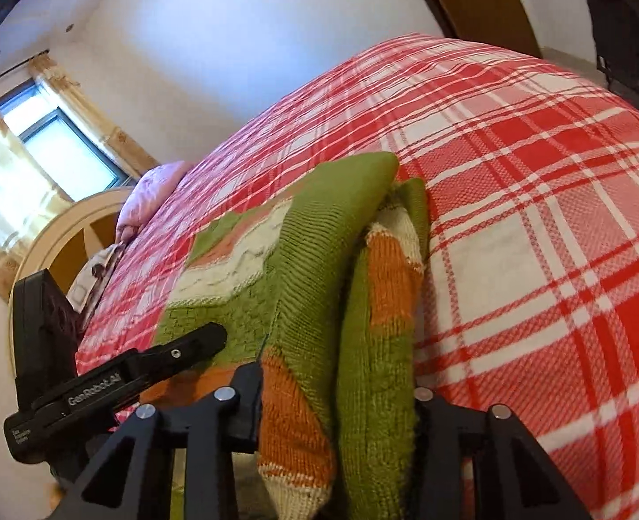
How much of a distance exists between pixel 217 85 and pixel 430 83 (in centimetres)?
211.9

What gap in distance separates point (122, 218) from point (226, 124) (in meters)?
1.24

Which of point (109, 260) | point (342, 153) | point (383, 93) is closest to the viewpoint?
point (342, 153)

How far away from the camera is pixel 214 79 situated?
1.71m

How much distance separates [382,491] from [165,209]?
1170mm

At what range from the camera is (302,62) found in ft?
5.39

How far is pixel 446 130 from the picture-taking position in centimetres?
19.1

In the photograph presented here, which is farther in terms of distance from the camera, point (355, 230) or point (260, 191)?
point (260, 191)

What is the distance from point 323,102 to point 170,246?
432 millimetres

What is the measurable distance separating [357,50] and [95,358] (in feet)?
7.37

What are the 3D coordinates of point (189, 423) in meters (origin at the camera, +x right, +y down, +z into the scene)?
(-0.039, 0.048, 0.063)

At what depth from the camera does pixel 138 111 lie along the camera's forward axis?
5.854ft

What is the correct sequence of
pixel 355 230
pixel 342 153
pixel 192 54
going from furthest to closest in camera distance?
pixel 192 54 > pixel 342 153 > pixel 355 230

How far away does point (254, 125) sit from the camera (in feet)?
3.01

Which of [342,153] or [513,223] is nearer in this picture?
[513,223]

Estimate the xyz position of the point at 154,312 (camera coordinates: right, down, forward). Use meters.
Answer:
(-0.243, 0.074, 0.342)

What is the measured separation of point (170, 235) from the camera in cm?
59.9

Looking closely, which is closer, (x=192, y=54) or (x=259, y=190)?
(x=259, y=190)

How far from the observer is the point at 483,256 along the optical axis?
0.11 metres

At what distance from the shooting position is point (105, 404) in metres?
0.11

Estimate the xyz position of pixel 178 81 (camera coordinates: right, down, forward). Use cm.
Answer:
(-116.8, -149.4, 167.1)

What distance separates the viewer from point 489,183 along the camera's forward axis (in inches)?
5.24

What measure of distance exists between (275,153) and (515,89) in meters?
0.37
